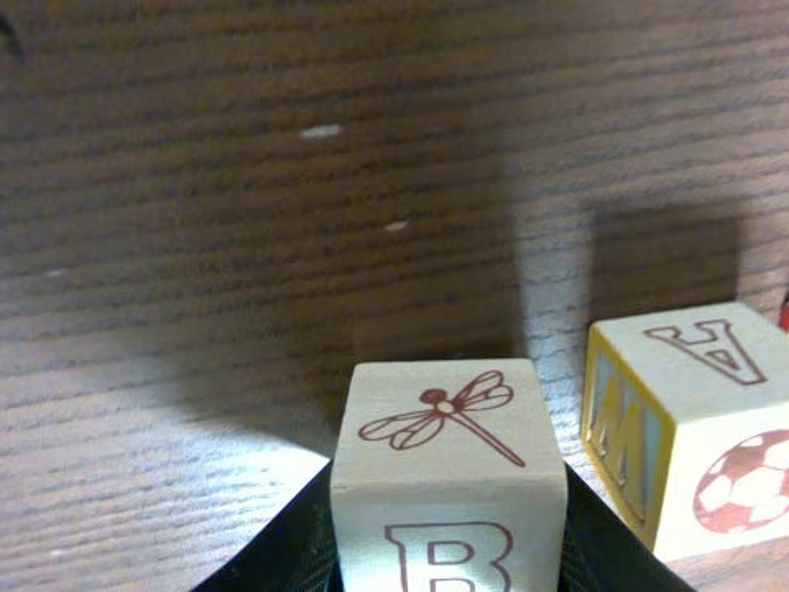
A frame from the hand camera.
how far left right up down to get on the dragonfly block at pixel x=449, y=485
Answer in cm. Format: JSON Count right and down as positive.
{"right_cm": 0.1, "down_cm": -2.0}
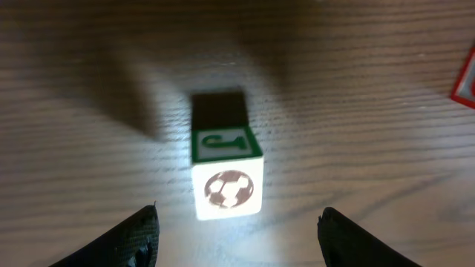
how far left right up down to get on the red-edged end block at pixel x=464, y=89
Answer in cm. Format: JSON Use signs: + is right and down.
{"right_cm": 12.9, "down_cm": -3.5}
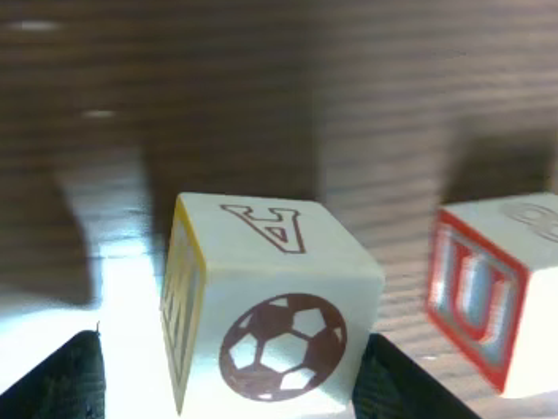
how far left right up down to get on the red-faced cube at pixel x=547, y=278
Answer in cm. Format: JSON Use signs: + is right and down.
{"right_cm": 5.7, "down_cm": -1.6}
